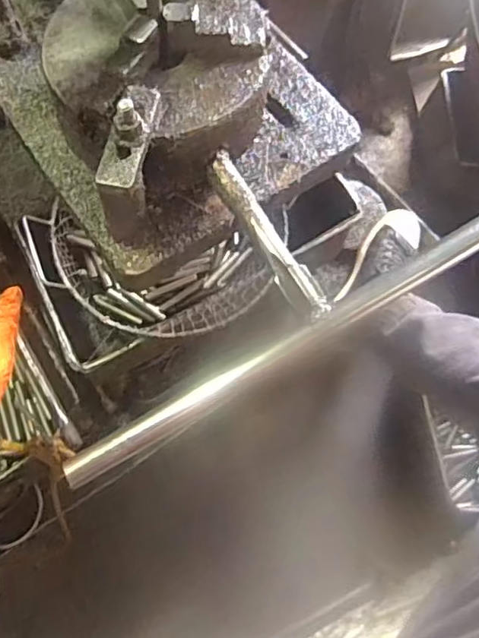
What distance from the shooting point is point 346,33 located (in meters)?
1.61

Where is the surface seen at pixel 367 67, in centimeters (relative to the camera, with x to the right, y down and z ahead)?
(36.7, -74.0, 170.5)

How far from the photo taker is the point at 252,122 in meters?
0.51

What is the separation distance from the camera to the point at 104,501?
51.62 inches

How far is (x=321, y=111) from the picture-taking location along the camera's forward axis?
0.57 metres

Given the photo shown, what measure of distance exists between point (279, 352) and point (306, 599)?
3.386 feet

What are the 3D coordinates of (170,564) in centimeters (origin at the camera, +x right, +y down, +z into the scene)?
(-15.2, 49.8, 133.2)

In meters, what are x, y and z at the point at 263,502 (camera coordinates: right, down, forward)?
(0.042, 0.377, 1.364)

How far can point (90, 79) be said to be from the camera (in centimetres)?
46.6

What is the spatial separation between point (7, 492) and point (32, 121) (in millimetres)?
433

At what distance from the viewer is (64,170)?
1.706 feet

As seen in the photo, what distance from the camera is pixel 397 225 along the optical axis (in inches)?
42.06

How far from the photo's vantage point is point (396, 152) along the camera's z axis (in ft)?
5.89

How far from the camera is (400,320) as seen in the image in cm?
89.6

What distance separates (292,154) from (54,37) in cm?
23.5

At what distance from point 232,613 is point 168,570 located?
0.501 feet

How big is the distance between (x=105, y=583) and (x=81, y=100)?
1.12 m
